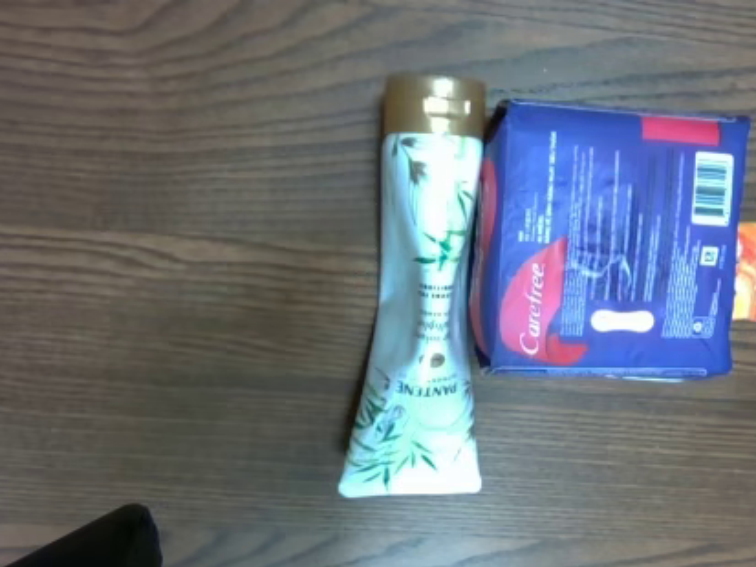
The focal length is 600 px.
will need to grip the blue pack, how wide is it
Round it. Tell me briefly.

Looks like 12 cm.

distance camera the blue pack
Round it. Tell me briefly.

Around 27 cm.

